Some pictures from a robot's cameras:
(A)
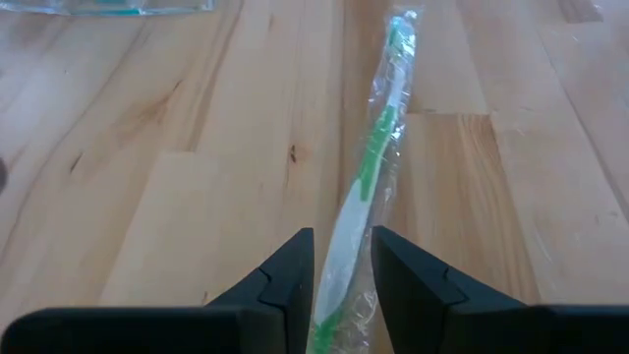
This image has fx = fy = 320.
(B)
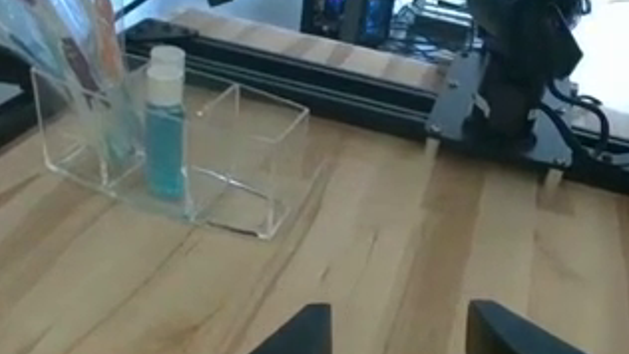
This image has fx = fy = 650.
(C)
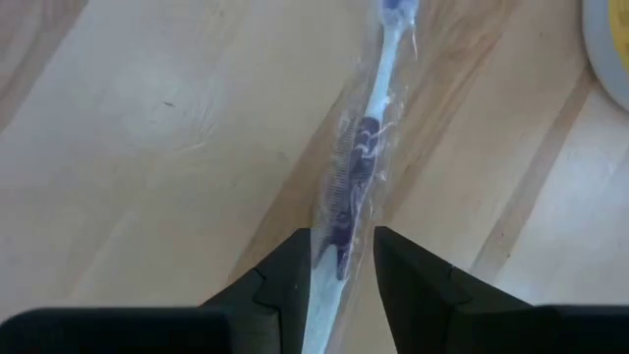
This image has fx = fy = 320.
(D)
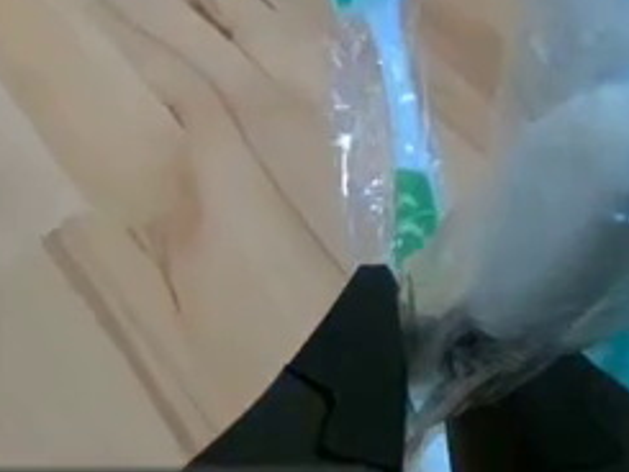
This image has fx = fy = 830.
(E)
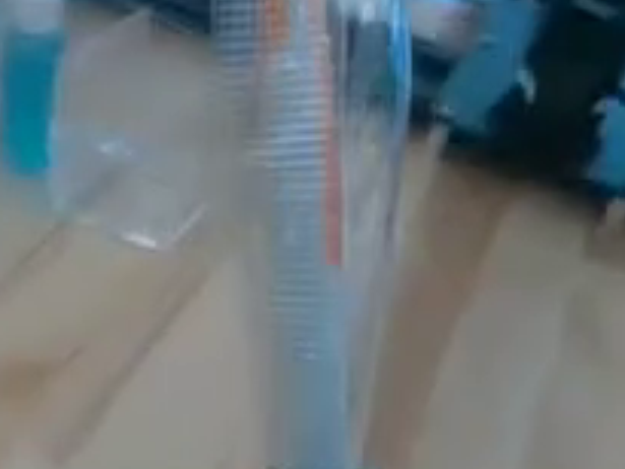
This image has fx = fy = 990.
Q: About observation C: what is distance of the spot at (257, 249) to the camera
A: 0.119 m
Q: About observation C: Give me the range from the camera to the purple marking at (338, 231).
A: 0.123 m
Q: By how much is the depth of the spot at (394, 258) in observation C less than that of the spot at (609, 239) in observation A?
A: 0.044 m
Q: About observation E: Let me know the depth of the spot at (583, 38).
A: 0.549 m
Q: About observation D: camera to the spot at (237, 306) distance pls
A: 0.274 m
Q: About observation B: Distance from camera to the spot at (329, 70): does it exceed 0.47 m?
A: yes
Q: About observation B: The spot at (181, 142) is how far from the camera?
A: 0.436 m
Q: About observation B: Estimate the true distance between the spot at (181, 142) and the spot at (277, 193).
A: 0.087 m
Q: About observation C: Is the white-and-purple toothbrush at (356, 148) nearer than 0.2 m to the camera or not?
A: yes
